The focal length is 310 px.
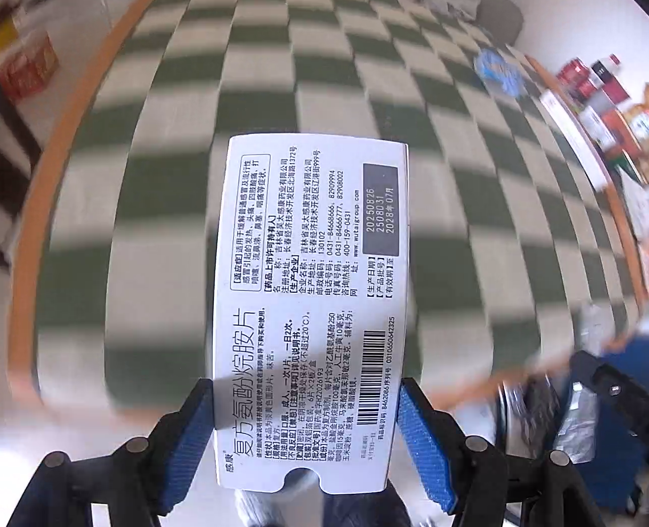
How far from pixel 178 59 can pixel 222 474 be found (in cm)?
40.1

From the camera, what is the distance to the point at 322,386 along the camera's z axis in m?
0.115

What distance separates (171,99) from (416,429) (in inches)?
13.34

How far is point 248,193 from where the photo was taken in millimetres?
118

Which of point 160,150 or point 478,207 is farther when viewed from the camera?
point 478,207

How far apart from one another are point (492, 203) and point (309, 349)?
29.4 cm

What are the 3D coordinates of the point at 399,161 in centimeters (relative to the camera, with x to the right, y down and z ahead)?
(3.2, -4.4, 12.4)

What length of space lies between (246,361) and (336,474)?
65mm

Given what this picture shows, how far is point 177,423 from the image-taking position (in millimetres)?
80

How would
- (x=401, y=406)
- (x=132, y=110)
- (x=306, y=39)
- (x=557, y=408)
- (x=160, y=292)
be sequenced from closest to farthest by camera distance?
(x=401, y=406) → (x=160, y=292) → (x=132, y=110) → (x=306, y=39) → (x=557, y=408)

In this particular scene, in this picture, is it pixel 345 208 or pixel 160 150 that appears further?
pixel 160 150

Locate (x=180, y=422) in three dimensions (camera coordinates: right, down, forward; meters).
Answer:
(-0.046, 0.050, 0.081)

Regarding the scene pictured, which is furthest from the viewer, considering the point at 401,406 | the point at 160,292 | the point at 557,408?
the point at 557,408

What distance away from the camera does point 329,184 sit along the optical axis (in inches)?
4.74

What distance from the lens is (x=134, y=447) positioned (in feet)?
0.208

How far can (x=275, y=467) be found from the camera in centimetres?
10.9

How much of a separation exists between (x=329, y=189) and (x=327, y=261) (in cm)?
2.9

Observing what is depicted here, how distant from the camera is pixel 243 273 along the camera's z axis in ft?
0.377

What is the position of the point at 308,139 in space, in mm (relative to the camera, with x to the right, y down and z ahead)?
(-6, -53, 123)

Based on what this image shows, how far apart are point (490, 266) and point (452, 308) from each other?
7.2 centimetres

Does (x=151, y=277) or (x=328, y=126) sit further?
(x=328, y=126)

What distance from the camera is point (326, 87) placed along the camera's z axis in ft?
0.987

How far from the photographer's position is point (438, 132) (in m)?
0.317
